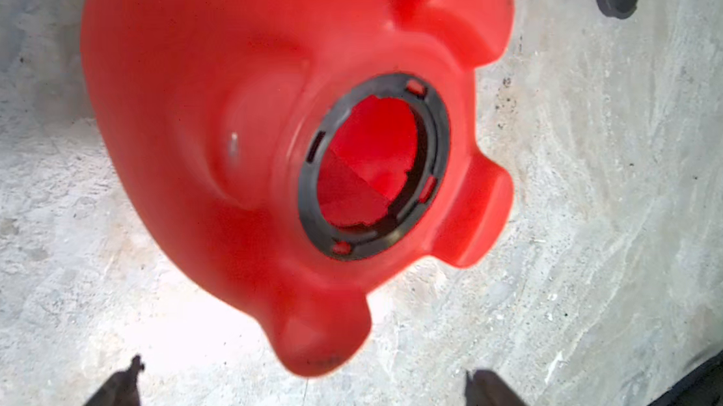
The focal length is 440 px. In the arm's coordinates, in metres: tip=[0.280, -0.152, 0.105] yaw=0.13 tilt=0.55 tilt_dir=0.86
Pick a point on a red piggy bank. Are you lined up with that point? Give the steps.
Red piggy bank: at (280, 91)
Spot straight below the gripper: (281, 357)
Gap right in the image ≈ -0.004 m
Gap up in the image ≈ 0.060 m
Image right, in the arm's axes = (cos(yaw), sin(yaw)) = (cos(0.13), sin(0.13)) = (0.992, 0.130)
Image up, in the arm's axes = (-sin(yaw), cos(yaw)) = (-0.130, 0.992)
Move = gap right × image right + gap up × image up = -0.004 × (0.992, 0.130) + 0.060 × (-0.130, 0.992) = (-0.012, 0.059) m
New position = tip + move = (0.280, -0.152) + (-0.012, 0.059) = (0.268, -0.093) m
Distance to move = √((-0.012)² + 0.059²) = 0.060 m
Lined up (within 0.02 m)? 0.060 ≥ 0.02, so no
